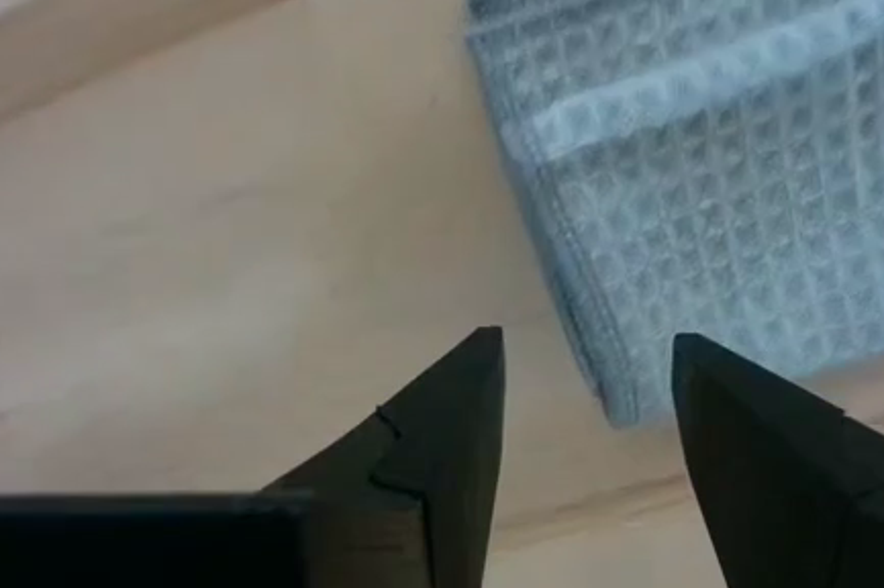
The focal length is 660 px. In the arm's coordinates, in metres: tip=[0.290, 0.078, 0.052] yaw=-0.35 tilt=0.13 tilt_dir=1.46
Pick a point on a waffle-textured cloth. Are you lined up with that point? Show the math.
Waffle-textured cloth: pixel (833, 86)
Going straight down, the gripper lands at: (579, 288)
Offset right in the image ≈ 0.053 m
Offset up in the image ≈ 0.044 m
Image right, in the arm's axes = (cos(yaw), sin(yaw)) = (cos(-0.35), sin(-0.35)) = (0.939, -0.343)
Image up, in the arm's axes = (-sin(yaw), cos(yaw)) = (0.343, 0.939)
Move = offset right * image right + offset up * image up = 0.053 * (0.939, -0.343) + 0.044 * (0.343, 0.939) = (0.065, 0.023) m
Target = tip + move = (0.290, 0.078) + (0.065, 0.023) = (0.355, 0.101) m
Distance to move = sqrt(0.065^2 + 0.023^2) = 0.069 m
Lined up (within 0.02 m)? 0.069 >= 0.02, so no
